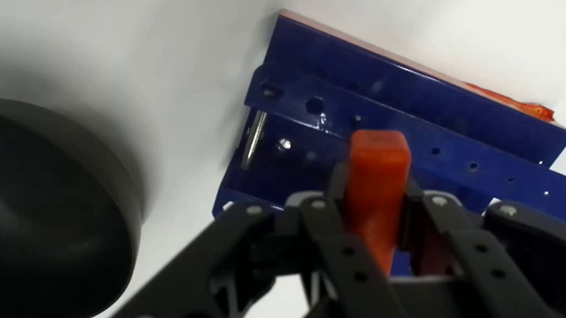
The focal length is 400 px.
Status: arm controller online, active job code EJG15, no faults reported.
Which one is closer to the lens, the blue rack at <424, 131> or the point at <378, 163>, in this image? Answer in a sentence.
The point at <378, 163> is nearer the lens.
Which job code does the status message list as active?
EJG15
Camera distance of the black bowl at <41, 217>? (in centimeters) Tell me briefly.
Somewhere near 36.6 centimeters.
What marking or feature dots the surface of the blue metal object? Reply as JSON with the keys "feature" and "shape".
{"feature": "holes", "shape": "round"}
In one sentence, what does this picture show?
It shows a close-up view past a black gripper and an orange-red object toward a blue metal piece on a white surface, with a dark round container beside it.
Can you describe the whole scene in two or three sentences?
A black gripper reaches in from the bottom of the view, with a blurry orange-red object close to the camera between its parts. Behind it, a dark blue metal object with holes lies on a white surface. A round black bowl-like object is partly visible on the left.
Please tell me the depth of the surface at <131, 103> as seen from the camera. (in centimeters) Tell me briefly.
Looks like 33.3 centimeters.
